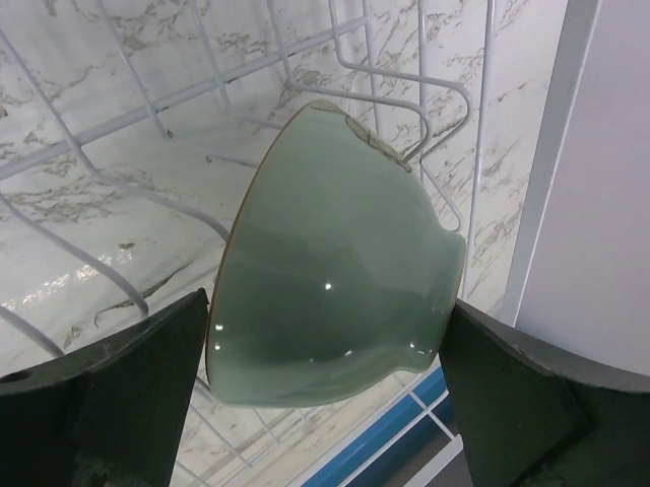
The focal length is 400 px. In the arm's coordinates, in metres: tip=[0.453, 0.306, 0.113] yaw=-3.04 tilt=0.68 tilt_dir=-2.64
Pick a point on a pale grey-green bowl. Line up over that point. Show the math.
Pale grey-green bowl: at (325, 284)
Where the gripper would land: (318, 299)
Gap right in the picture ~ -0.014 m
Gap up in the picture ~ 0.031 m
Picture right, in the arm's axes = (cos(yaw), sin(yaw)) = (cos(-3.04), sin(-3.04)) = (-0.995, -0.101)
Picture up, in the arm's axes = (-sin(yaw), cos(yaw)) = (0.101, -0.995)
Move = gap right * picture right + gap up * picture up = -0.014 * (-0.995, -0.101) + 0.031 * (0.101, -0.995) = (0.017, -0.029) m
Target = tip + move = (0.453, 0.306) + (0.017, -0.029) = (0.470, 0.277) m
Distance to move = sqrt(0.017**2 + (-0.029)**2) = 0.034 m
Lined up before the move (within 0.02 m)? 0.034 >= 0.02, so no
